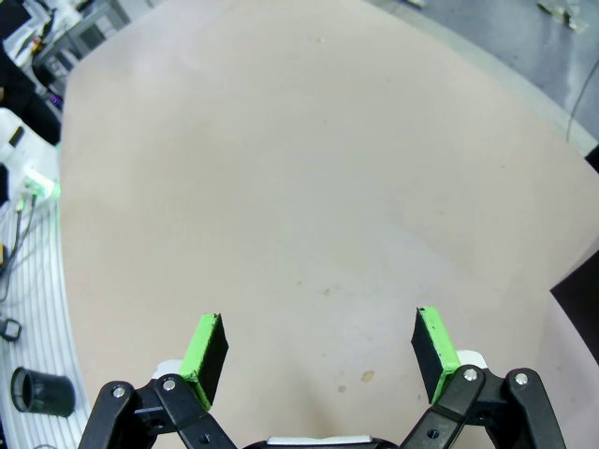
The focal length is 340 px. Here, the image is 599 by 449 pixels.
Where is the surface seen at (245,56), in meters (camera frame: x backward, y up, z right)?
(-0.478, 0.271, -0.082)

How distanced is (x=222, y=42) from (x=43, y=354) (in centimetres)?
69.5

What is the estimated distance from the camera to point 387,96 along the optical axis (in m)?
0.368

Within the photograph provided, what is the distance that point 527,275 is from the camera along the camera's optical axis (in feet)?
0.807

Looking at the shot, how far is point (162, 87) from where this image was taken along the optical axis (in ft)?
1.659

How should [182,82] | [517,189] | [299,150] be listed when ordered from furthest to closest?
[182,82], [299,150], [517,189]

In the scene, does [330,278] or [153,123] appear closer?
[330,278]

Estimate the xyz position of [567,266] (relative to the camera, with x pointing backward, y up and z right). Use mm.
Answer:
(-236, -31, 240)

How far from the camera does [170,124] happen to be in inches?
17.67

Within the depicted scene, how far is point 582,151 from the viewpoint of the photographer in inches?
45.16

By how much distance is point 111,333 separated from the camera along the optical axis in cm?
32.8

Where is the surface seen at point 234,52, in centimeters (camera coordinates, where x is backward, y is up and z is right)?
(-49.2, 28.8, -10.3)

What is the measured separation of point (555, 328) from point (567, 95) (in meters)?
1.809

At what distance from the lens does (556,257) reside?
0.243 m

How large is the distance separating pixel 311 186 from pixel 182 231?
14.8cm

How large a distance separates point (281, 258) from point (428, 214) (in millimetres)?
141

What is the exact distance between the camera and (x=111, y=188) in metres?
0.428

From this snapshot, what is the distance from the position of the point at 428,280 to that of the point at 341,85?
259 mm

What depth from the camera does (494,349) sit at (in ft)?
0.756

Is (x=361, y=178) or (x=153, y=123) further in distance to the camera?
(x=153, y=123)

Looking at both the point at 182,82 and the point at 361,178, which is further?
the point at 182,82

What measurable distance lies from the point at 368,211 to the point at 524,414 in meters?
0.256

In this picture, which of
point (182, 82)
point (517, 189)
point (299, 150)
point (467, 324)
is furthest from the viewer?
point (182, 82)
